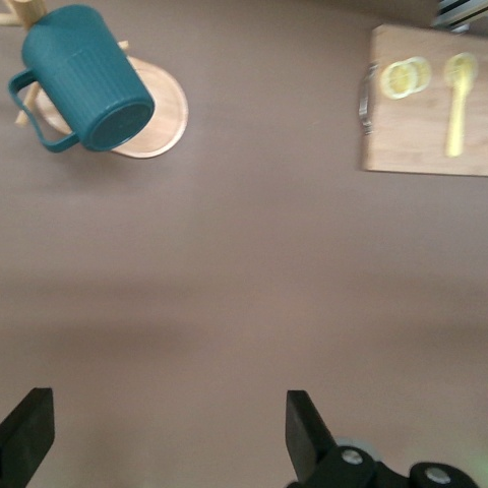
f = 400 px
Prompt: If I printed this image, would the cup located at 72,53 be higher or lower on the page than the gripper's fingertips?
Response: higher

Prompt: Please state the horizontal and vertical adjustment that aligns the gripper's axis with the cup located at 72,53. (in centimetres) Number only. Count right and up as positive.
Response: -9.1, 20.7

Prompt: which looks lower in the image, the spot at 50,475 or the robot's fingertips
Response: the spot at 50,475

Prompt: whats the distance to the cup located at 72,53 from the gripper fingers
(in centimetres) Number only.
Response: 28.4

